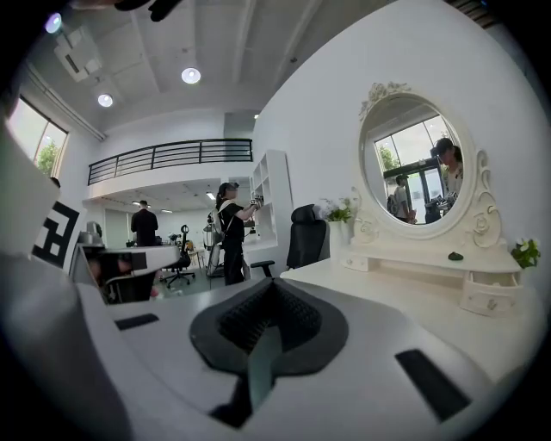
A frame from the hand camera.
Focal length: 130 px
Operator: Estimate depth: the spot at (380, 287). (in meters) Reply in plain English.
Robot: From where the picture was taken, the spot at (380, 287) is about 0.35 metres away.
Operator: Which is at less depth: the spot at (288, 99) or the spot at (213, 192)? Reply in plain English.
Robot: Of the spot at (213, 192) and the spot at (288, 99), the one nearer the lens is the spot at (288, 99).
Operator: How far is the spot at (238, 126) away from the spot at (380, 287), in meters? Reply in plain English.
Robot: In the real scene, the spot at (238, 126) and the spot at (380, 287) are separated by 4.92 metres, point to point.
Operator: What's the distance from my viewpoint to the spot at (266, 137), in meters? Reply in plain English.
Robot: From the viewpoint of this photo, the spot at (266, 137) is 2.10 metres away.
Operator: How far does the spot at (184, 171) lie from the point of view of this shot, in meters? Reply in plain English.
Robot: The depth of the spot at (184, 171) is 2.94 metres.
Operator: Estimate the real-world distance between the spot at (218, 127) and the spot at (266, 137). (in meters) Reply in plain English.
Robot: The estimated distance from the spot at (266, 137) to the spot at (218, 127) is 2.43 metres.
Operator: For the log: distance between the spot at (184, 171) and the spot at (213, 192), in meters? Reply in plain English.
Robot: The spot at (184, 171) and the spot at (213, 192) are 1.25 metres apart.
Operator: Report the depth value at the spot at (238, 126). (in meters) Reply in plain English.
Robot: The spot at (238, 126) lies at roughly 3.72 metres from the camera.
